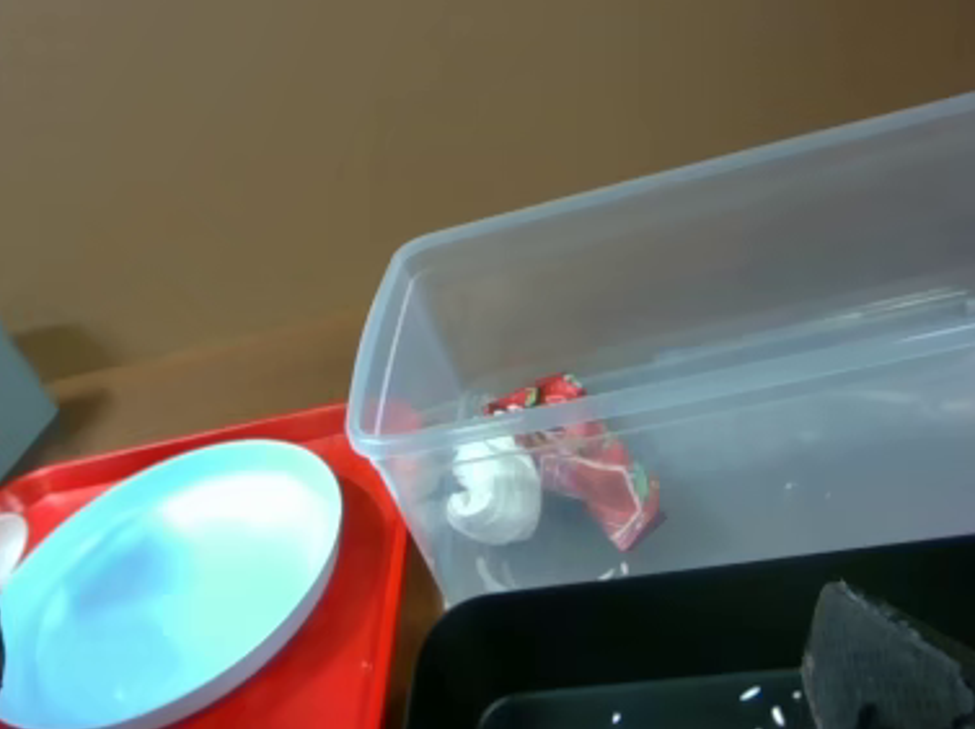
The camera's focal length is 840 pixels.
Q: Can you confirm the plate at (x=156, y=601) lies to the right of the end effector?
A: no
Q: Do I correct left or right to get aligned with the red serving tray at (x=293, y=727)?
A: left
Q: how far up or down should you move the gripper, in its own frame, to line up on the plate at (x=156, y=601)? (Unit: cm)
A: 22.5 centimetres down
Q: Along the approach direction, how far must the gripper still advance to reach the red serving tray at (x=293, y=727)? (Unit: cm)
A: 14.9 centimetres
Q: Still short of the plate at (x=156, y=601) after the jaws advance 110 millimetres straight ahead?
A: yes
